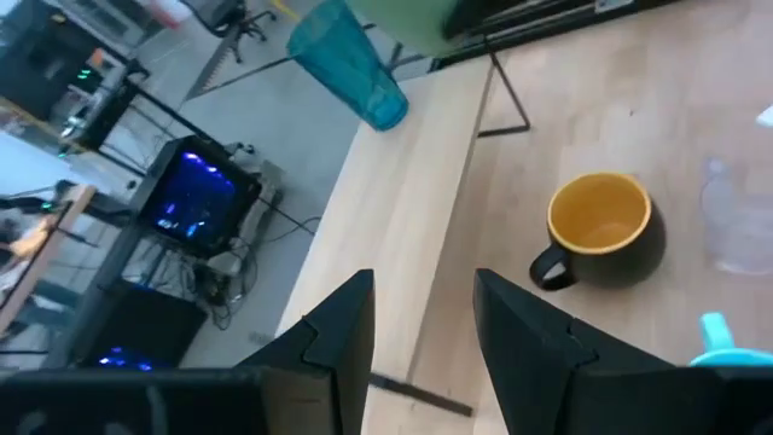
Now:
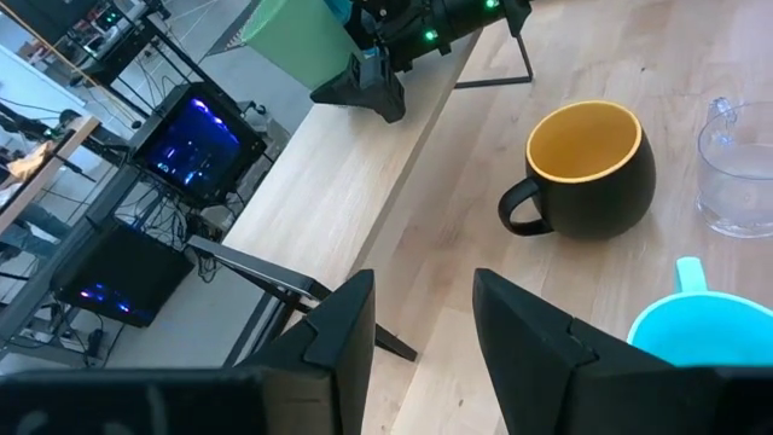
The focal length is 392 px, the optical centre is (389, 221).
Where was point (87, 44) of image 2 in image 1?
[74, 114]
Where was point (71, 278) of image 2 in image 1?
[90, 347]
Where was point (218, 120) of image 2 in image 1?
[211, 169]
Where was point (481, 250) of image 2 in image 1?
hidden
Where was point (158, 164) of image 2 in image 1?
[160, 221]
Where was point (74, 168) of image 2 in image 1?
[77, 237]
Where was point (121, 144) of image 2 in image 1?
[123, 208]
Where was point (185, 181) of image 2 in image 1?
[188, 233]
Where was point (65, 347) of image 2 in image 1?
hidden
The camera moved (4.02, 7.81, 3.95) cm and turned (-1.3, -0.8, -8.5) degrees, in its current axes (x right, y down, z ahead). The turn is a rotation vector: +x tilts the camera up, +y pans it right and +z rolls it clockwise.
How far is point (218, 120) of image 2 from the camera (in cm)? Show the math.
Same point in image 1: (211, 169)
Lens distortion: small
Corrected for the turn = (211, 169) rotated by (1.3, 0.8, 8.5) degrees = (227, 135)
Parallax in y = 135 − 120 = 15 px
Pixels from centre = 135 − 221 = -86 px
Depth = (focal length × move down − pixels from centre × move ahead) / parallax = (392 × 7.81 − (-86) × 3.95) / 15 = (3061.52 − (-339.7)) / 15 = 3401.22 / 15 = 226.7 cm
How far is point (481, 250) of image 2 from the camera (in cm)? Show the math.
Same point in image 1: hidden, so can't triangulate
Estimated depth ≈ 43.5 cm
